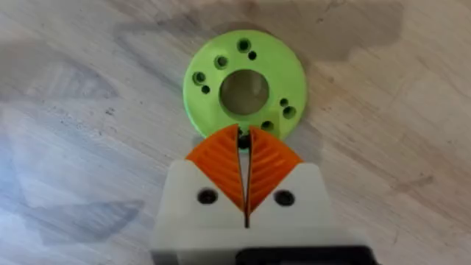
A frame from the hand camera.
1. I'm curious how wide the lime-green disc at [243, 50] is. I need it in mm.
roughly 89 mm
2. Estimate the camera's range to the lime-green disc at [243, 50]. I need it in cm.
I'd say 19.6 cm.
